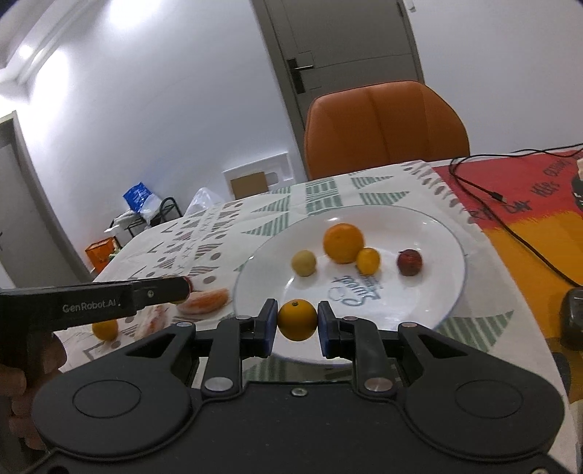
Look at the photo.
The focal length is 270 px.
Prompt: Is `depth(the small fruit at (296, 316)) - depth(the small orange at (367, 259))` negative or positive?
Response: negative

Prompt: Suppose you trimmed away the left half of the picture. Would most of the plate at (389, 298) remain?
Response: yes

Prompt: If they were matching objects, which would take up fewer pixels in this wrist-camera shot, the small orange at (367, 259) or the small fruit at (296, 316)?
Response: the small orange

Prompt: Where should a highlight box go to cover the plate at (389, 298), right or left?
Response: right

